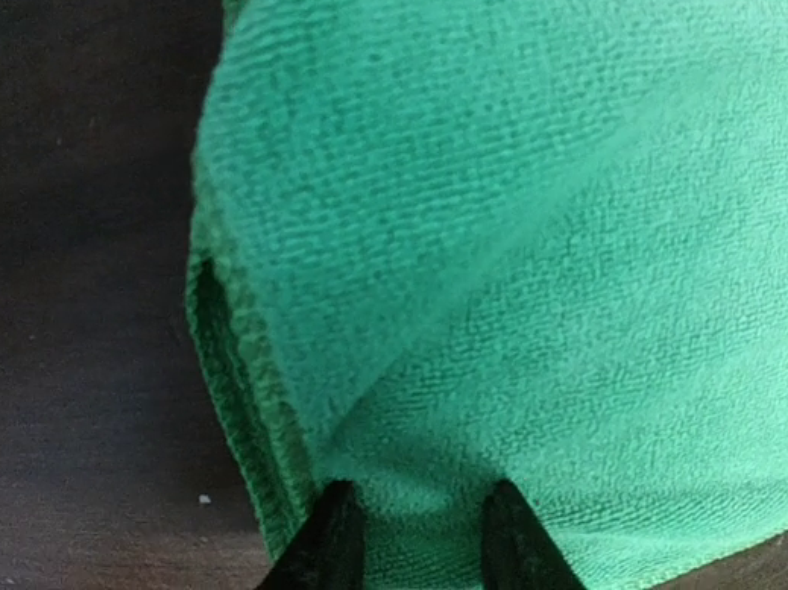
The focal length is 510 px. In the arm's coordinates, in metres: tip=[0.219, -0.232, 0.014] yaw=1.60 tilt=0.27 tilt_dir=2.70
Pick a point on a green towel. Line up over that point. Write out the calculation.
Green towel: at (542, 158)
Going straight down, the gripper lands at: (420, 505)
Error right in the image ≈ 0.015 m
Error up in the image ≈ 0.068 m
Image right, in the arm's axes = (cos(yaw), sin(yaw)) = (cos(1.60), sin(1.60)) = (-0.029, 1.000)
Image up, in the arm's axes = (-sin(yaw), cos(yaw)) = (-1.000, -0.029)
Move = error right * image right + error up * image up = 0.015 * (-0.029, 1.000) + 0.068 * (-1.000, -0.029) = (-0.068, 0.013) m
New position = tip + move = (0.219, -0.232) + (-0.068, 0.013) = (0.151, -0.219) m
Distance to move = sqrt((-0.068)^2 + 0.013^2) = 0.069 m
Already lined up (within 0.02 m)? 0.069 >= 0.02, so no
